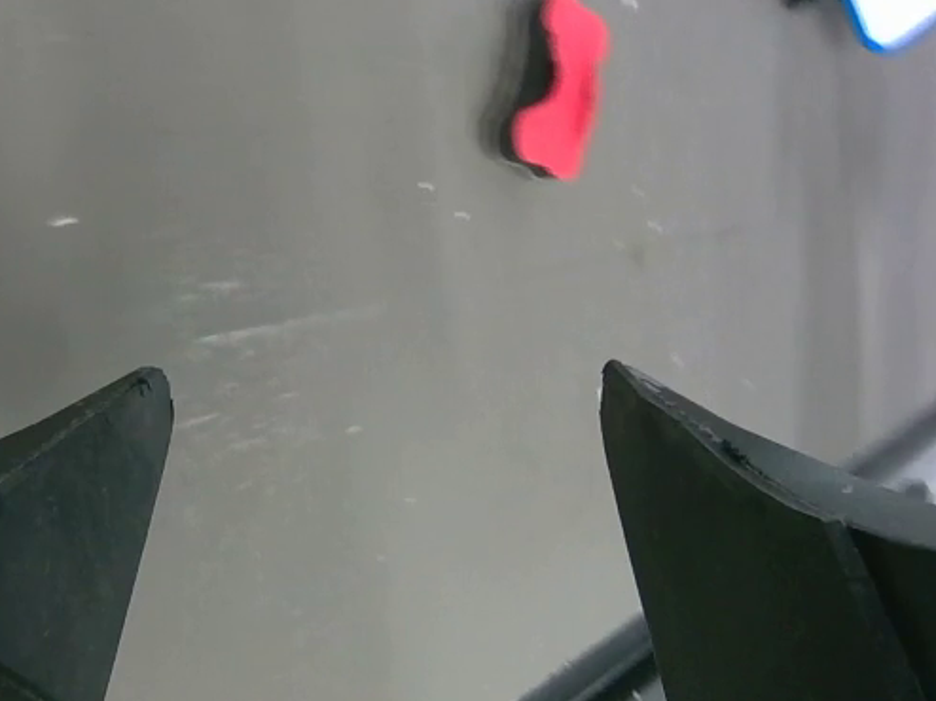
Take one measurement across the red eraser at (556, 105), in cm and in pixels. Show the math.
True span ≈ 7.0 cm
Edge pixels: (541, 170), (582, 4)
Apparent span = √((582 - 541)² + (170 - 4)²) = 171 px
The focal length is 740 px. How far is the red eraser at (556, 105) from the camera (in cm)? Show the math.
Depth = focal length × true span / apparent span = 740 × 7.0 / 171 = 30.3 cm
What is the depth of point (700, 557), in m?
0.099
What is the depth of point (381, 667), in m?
0.273
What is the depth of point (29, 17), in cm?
19.3
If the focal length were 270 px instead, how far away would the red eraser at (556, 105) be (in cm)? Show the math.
Depth = focal length × true span / apparent span = 270 × 7.0 / 171 = 11.1 cm
